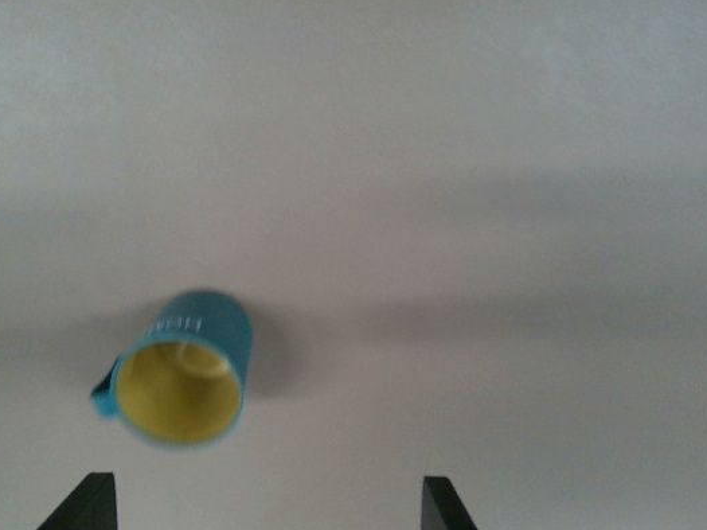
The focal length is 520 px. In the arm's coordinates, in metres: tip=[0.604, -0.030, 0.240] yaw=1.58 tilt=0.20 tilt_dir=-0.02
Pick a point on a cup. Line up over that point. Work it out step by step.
Cup: at (175, 386)
Going straight down, the gripper lands at: (291, 279)
Gap right in the image ~ -0.090 m
Gap up in the image ~ -0.076 m
Image right, in the arm's axes = (cos(yaw), sin(yaw)) = (cos(1.58), sin(1.58)) = (-0.009, 1.000)
Image up, in the arm's axes = (-sin(yaw), cos(yaw)) = (-1.000, -0.009)
Move = gap right * image right + gap up * image up = -0.090 * (-0.009, 1.000) + (-0.076) * (-1.000, -0.009) = (0.077, -0.089) m
Goal = tip + move = (0.604, -0.030) + (0.077, -0.089) = (0.681, -0.119) m
Distance to move = sqrt(0.077**2 + (-0.089)**2) = 0.118 m
Lined up before moving (within 0.02 m)? 0.118 >= 0.02, so no
